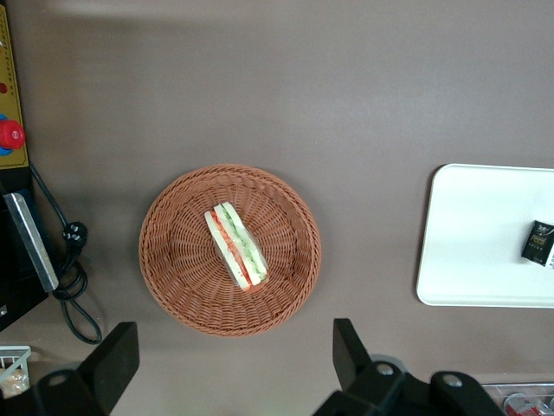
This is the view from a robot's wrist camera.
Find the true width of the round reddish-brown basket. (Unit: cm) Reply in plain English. The physical width of the round reddish-brown basket comes out to 29.0 cm.
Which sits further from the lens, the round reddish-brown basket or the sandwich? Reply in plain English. In this photo, of the sandwich and the round reddish-brown basket, the more distant one is the round reddish-brown basket.
